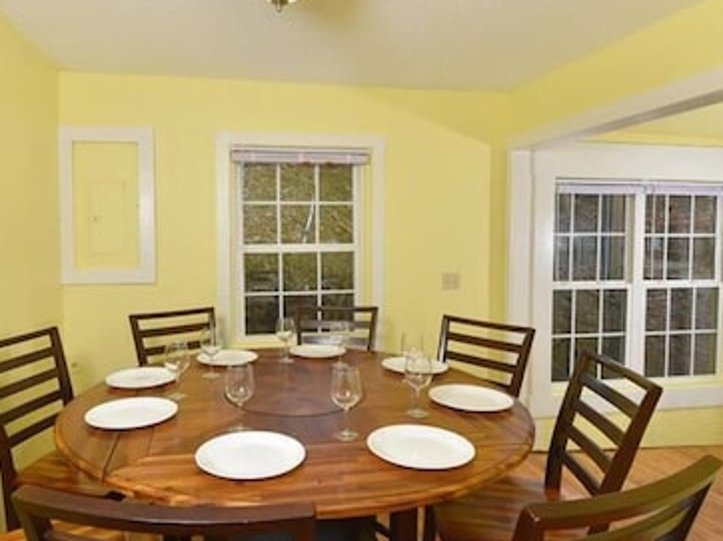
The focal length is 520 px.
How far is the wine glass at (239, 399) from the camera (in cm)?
164.6
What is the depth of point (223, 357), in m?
2.25
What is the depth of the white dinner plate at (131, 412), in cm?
160.5
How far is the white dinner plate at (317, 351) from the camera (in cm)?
242.2
